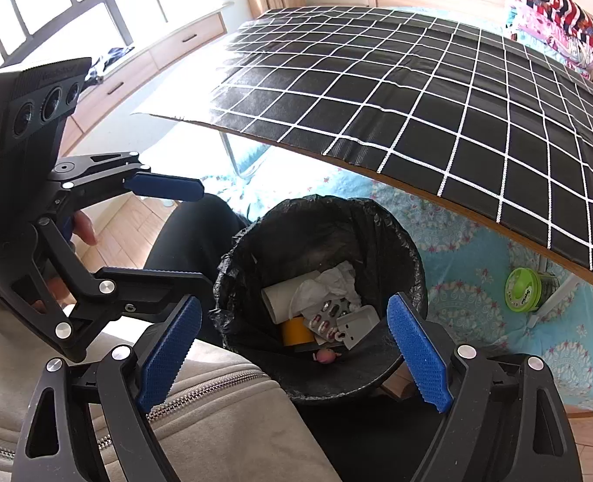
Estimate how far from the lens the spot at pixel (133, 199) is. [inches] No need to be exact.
53in.
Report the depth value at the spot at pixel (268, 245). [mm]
346mm.
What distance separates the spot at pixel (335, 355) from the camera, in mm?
374mm.
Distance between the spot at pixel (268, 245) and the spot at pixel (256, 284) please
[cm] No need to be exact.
5cm.
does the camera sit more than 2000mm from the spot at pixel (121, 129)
No.
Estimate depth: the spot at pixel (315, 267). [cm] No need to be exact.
40cm.
